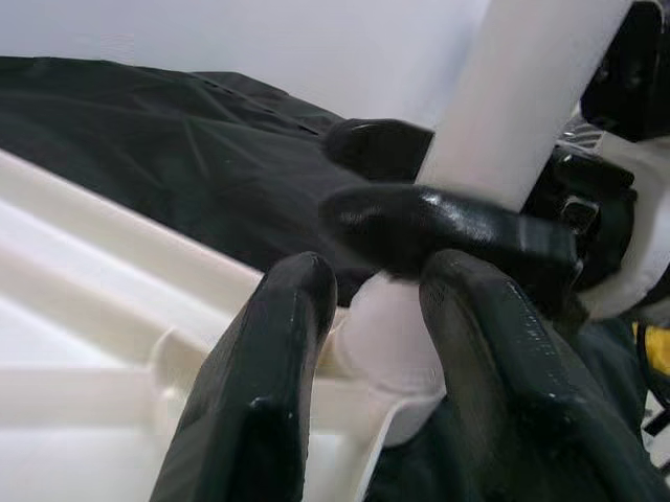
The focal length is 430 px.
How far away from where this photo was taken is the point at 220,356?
64mm

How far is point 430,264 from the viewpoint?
9.3 cm

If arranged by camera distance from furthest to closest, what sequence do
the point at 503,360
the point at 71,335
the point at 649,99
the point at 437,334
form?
the point at 71,335
the point at 649,99
the point at 437,334
the point at 503,360

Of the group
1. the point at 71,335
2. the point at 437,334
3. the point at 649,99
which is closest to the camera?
the point at 437,334

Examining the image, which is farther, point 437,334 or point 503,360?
point 437,334

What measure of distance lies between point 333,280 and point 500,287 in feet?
0.125

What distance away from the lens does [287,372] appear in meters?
0.059

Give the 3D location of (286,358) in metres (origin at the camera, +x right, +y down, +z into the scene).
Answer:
(-0.008, 0.015, 0.060)

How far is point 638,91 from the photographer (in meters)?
0.127

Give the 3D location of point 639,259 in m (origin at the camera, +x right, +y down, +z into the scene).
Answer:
(0.094, 0.003, 0.133)

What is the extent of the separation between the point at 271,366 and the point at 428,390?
0.128 meters

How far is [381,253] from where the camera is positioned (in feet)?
0.353

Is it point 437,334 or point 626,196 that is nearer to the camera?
point 437,334

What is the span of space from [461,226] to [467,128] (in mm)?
30

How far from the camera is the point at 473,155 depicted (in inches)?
4.54

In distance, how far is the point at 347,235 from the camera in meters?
0.112

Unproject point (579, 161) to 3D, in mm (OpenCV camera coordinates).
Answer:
(78, -28, 138)

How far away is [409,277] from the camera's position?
0.111 meters

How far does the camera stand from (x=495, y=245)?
0.112 metres

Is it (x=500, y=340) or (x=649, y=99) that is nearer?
(x=500, y=340)
